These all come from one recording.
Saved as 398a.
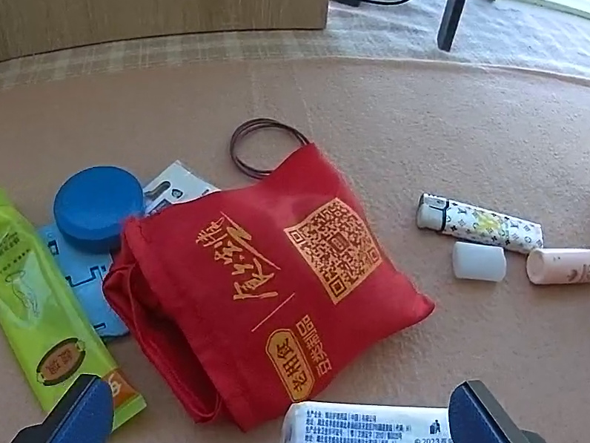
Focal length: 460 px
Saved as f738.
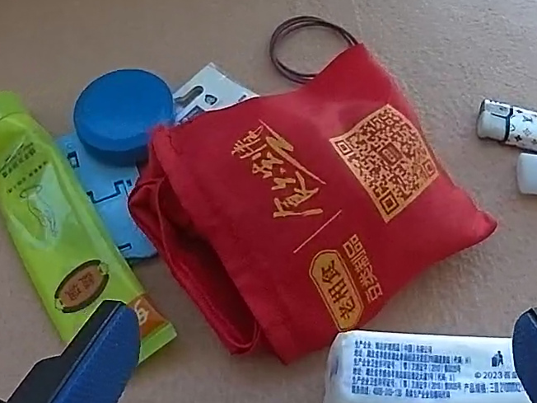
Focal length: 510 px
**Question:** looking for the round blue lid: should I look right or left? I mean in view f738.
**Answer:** Left.

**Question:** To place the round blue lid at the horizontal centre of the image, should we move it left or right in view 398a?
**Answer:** Right.

